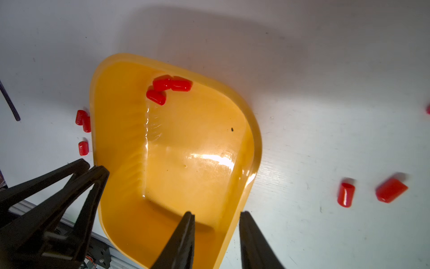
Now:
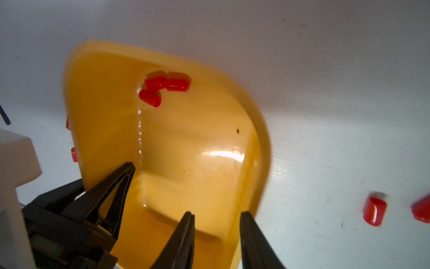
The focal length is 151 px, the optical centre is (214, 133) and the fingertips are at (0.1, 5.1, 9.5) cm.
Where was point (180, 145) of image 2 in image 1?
[180, 140]
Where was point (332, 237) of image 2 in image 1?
[312, 220]
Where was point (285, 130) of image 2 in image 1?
[270, 124]
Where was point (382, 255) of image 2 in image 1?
[354, 235]
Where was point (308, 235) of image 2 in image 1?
[293, 220]
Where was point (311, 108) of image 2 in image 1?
[291, 105]
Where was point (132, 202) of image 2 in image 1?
[132, 192]
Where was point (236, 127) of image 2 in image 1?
[231, 126]
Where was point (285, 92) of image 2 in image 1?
[269, 92]
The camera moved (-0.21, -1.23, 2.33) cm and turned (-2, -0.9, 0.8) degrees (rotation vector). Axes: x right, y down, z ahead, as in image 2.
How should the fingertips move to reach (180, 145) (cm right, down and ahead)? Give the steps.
Match in image 1: (180, 140)
Lens distortion: small, but non-square pixels can throw off triangulation
Estimated depth ≈ 17.6 cm
Right of the camera = (x - centre x) × depth / focal length = (180 - 214) × 17.6 / 151 = -4.0 cm
Down from the camera = (y - centre y) × depth / focal length = (145 - 133) × 17.6 / 151 = 1.4 cm
From the fingertips = (right, down, depth) - fingertips = (-4.0, 1.4, 17.6) - (0.1, 5.1, 9.5) = (-4.1, -3.7, 8.1) cm
Would the fingertips close on that exact spot? no
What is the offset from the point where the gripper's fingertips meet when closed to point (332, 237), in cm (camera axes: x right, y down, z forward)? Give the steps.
Match in image 1: (312, 220)
Lens distortion: small
Corrected for the turn = (312, 220) rotated by (2, 0.9, -0.8) degrees = (315, 213)
Disparity in y = 213 - 237 = -24 px
Pixels from centre = 213 - 133 = 80 px
Depth = (focal length × move down - pixels from centre × move ahead) / disparity = (151 × (-1.23) - 80 × 2.33) / (-24) = (-185.73 - 186.4) / (-24) = -372.13 / (-24) = 15.5 cm
Right of the camera ≈ 12.2 cm
Down from the camera ≈ 9.9 cm
From the fingertips = (right, down, depth) - fingertips = (12.2, 9.9, 15.5) - (0.1, 5.1, 9.5) = (12.1, 4.8, 6.0) cm
Would the fingertips close on that exact spot? no
